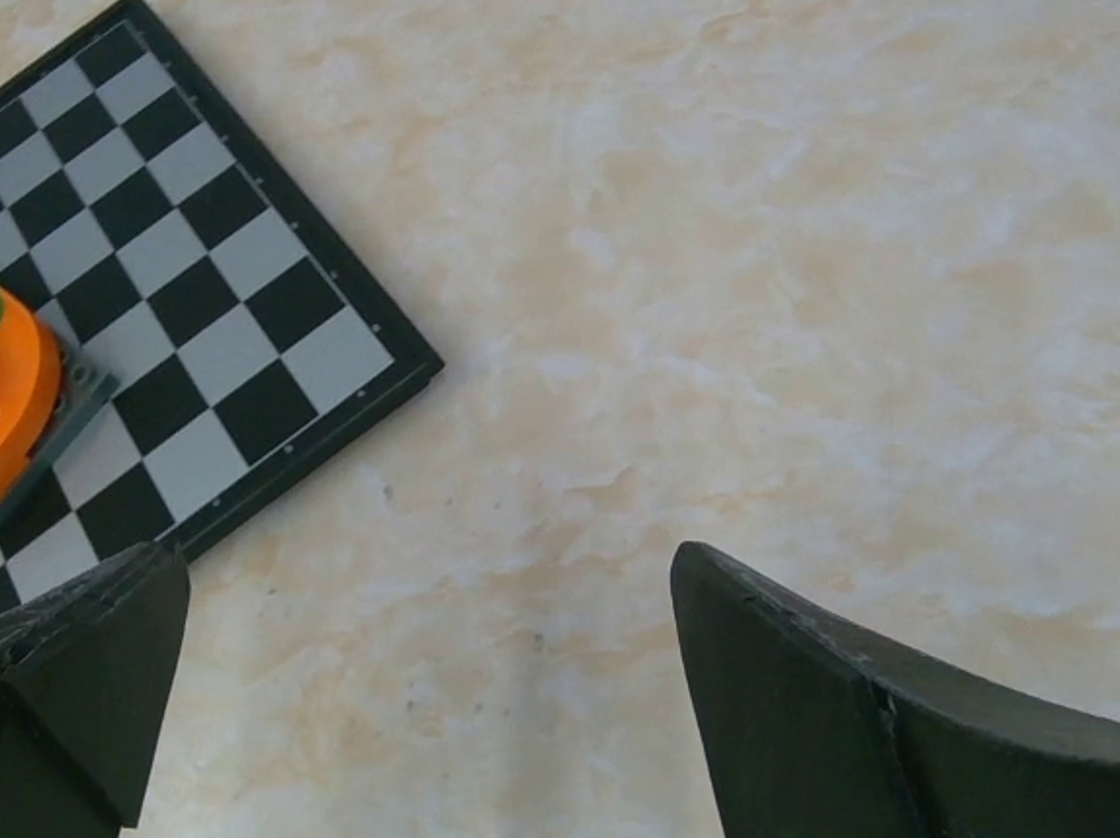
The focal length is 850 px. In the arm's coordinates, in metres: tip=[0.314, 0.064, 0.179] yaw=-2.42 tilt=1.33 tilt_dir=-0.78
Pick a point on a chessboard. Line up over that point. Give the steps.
Chessboard: pixel (100, 184)
Going straight down, the gripper lands at: (553, 705)
Offset right in the image ~ -0.207 m
Offset up in the image ~ 0.251 m
Image right, in the arm's axes = (cos(yaw), sin(yaw)) = (cos(-2.42), sin(-2.42)) = (-0.751, -0.661)
Image up, in the arm's axes = (-sin(yaw), cos(yaw)) = (0.661, -0.751)
Move = offset right * image right + offset up * image up = -0.207 * (-0.751, -0.661) + 0.251 * (0.661, -0.751) = (0.321, -0.052) m
Target = tip + move = (0.314, 0.064) + (0.321, -0.052) = (0.635, 0.012) m
Length of the move = sqrt(0.321**2 + (-0.052)**2) = 0.325 m
Lined up before moving (within 0.02 m)? 0.325 >= 0.02, so no
